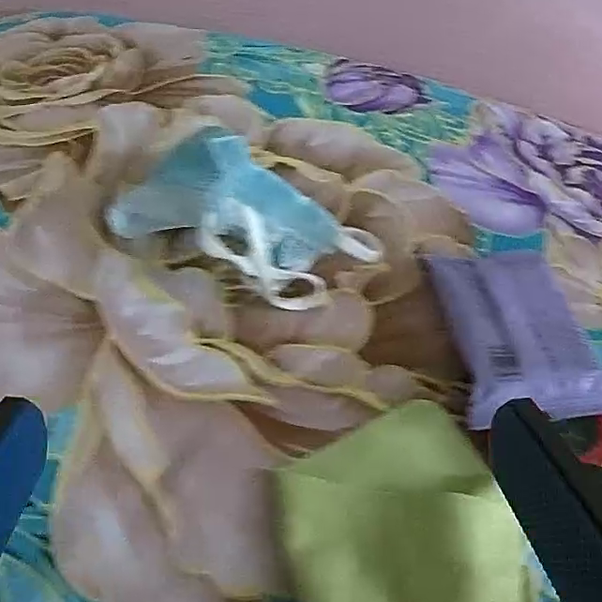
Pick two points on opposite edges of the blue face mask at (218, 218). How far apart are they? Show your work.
Actual span ≈ 9.5 cm
Endpoints: (151, 164), (319, 300)
Span in the image = √((319 − 151)² + (300 − 164)²) = 216 px
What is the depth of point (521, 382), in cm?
19.1
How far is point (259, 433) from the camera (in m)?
0.21
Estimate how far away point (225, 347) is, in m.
0.23
